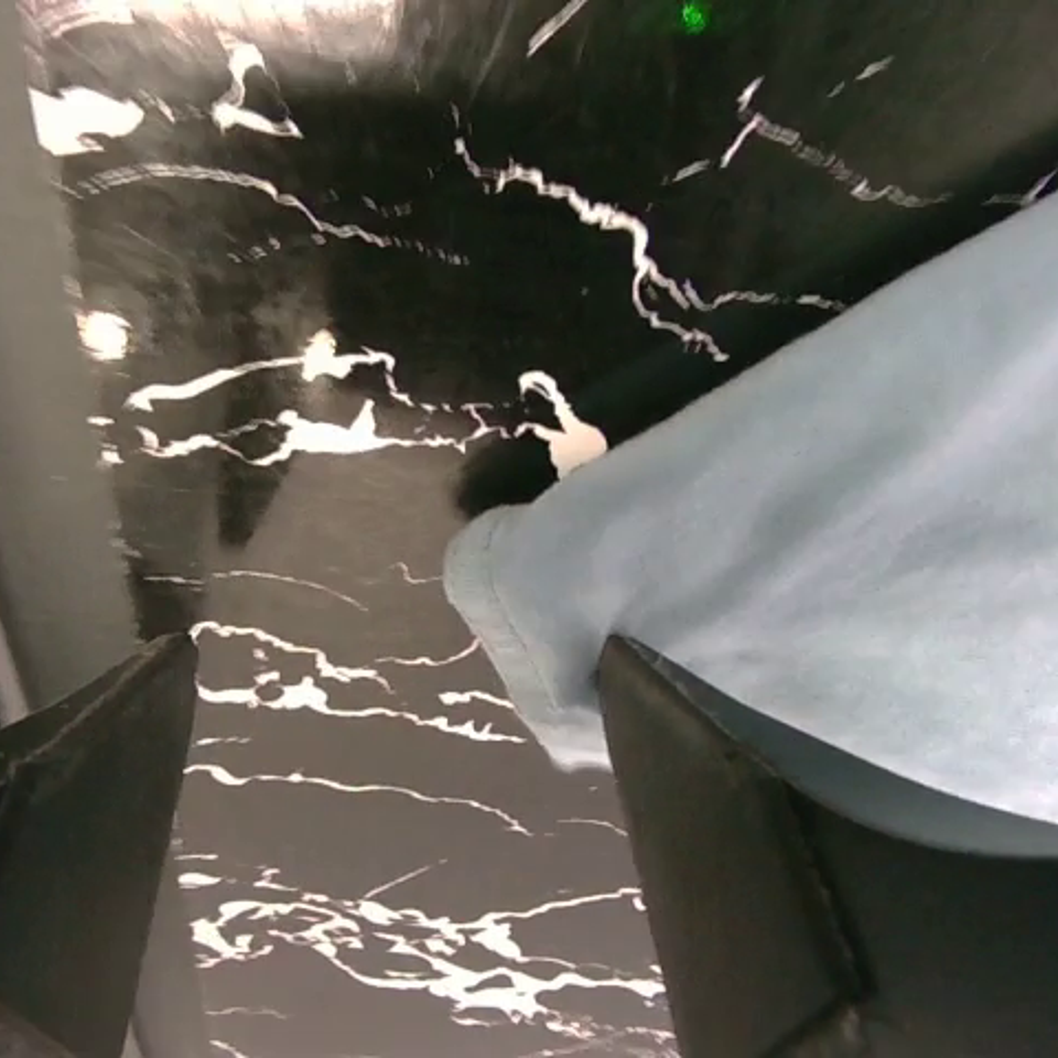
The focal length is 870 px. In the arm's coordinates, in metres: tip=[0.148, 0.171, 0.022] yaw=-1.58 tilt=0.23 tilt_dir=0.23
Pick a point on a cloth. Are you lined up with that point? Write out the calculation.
Cloth: pixel (851, 538)
Where the gripper would land: (398, 590)
Gap right in the image ≈ 0.071 m
Gap up in the image ≈ 0.025 m
Image right, in the arm's axes = (cos(yaw), sin(yaw)) = (cos(-1.58), sin(-1.58)) = (-0.009, -1.000)
Image up, in the arm's axes = (-sin(yaw), cos(yaw)) = (1.000, -0.009)
Move = gap right · image right + gap up · image up = 0.071 · (-0.009, -1.000) + 0.025 · (1.000, -0.009) = (0.024, -0.071) m
Target = tip + move = (0.148, 0.171) + (0.024, -0.071) = (0.172, 0.100) m
Distance to move = √(0.024² + (-0.071)²) = 0.075 m
Lined up (within 0.02 m)? 0.075 ≥ 0.02, so no
